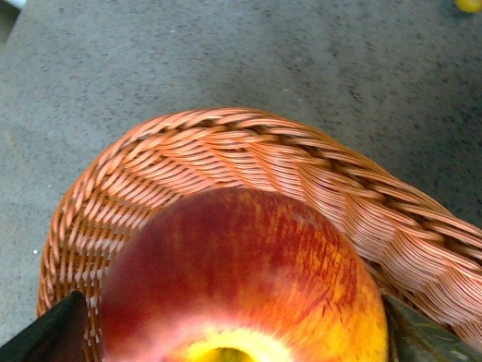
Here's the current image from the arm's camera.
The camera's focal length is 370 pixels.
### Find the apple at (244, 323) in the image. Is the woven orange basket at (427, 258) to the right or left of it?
Right

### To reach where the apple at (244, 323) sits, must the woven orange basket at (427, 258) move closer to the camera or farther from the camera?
Closer

